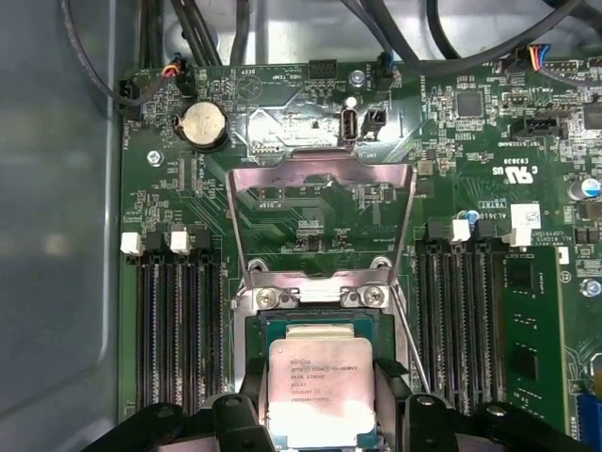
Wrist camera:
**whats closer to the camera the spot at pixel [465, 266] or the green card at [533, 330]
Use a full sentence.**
Of the two, the spot at pixel [465, 266] and the green card at [533, 330], the one nearest the camera is the green card at [533, 330].

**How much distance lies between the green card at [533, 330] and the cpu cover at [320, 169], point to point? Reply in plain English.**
Straight-line distance, the green card at [533, 330] to the cpu cover at [320, 169]: 0.107 m.

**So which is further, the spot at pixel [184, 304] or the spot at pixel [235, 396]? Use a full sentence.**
Of the spot at pixel [184, 304] and the spot at pixel [235, 396], the more distant from the viewpoint is the spot at pixel [184, 304].

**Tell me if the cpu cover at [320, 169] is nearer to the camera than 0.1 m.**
No

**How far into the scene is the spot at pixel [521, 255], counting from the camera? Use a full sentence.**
The spot at pixel [521, 255] is at a depth of 0.147 m.

